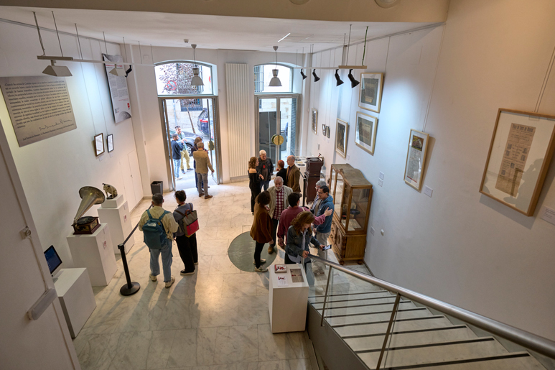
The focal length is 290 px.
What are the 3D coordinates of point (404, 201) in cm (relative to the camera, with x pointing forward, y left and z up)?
(438, -191, -25)

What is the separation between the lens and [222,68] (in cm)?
845

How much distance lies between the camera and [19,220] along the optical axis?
2.20 metres

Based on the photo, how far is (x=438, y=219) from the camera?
3631 mm

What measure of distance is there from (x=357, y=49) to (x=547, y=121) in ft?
14.0

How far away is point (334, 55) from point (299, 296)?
5894 millimetres

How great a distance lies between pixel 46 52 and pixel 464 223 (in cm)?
622

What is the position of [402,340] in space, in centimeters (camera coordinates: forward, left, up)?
(210, -90, -111)

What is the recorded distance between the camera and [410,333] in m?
2.18

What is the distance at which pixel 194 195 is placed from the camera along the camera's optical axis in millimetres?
8760

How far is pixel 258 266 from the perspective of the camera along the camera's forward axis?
5264 mm

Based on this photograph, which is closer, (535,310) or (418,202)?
(535,310)

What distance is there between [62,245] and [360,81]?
19.8 ft

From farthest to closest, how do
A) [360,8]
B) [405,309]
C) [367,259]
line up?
1. [367,259]
2. [360,8]
3. [405,309]

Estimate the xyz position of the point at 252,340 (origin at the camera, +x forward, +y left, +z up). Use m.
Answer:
(3.90, 0.33, -2.07)

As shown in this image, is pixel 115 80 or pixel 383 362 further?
pixel 115 80

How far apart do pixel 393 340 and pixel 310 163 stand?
593 cm

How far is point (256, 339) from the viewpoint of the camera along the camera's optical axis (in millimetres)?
3909

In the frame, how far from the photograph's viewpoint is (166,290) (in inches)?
188

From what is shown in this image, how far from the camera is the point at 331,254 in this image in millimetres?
6078

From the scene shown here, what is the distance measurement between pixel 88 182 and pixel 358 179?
5.15 meters

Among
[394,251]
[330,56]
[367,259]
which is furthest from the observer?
[330,56]

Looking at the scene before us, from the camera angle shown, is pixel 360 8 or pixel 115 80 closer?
pixel 360 8
